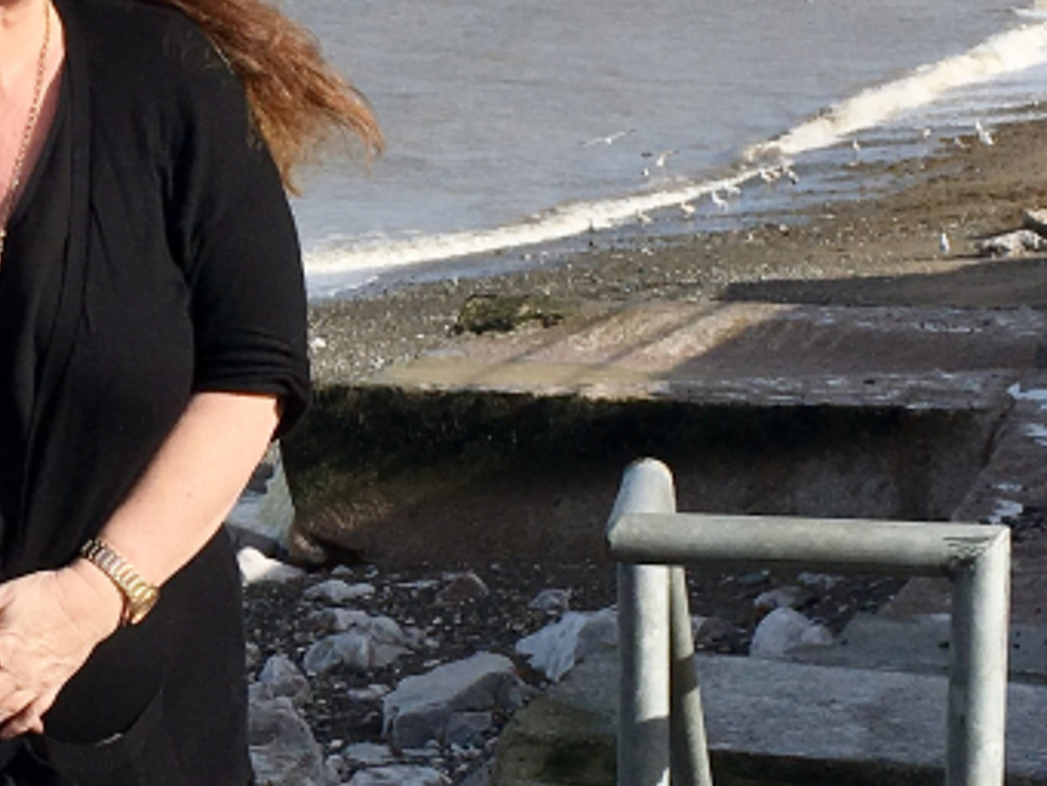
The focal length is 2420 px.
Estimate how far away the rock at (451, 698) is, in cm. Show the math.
Endpoints: (383, 723), (518, 677)
Actual size ~ 32.7 cm
Apparent size = sqrt((518 - 383)**2 + (723 - 677)**2) = 143 px
Depth = focal length * actual size / apparent size = 2420 * 32.7 / 143 = 553.4 cm
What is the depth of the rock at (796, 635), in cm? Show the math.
Endpoints: (749, 651), (831, 631)
Actual size ~ 18.9 cm
Apparent size = sqrt((831 - 749)**2 + (651 - 631)**2) = 84 px
Depth = focal length * actual size / apparent size = 2420 * 18.9 / 84 = 544.5 cm
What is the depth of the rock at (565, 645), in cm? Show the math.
Endpoints: (526, 665), (615, 610)
Actual size ~ 25.0 cm
Apparent size = sqrt((615 - 526)**2 + (665 - 610)**2) = 105 px
Depth = focal length * actual size / apparent size = 2420 * 25.0 / 105 = 576.2 cm
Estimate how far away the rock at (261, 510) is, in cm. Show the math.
Endpoints: (276, 444), (258, 549)
Actual size ~ 31.0 cm
Apparent size = sqrt((276 - 258)**2 + (549 - 444)**2) = 107 px
Depth = focal length * actual size / apparent size = 2420 * 31.0 / 107 = 701.1 cm
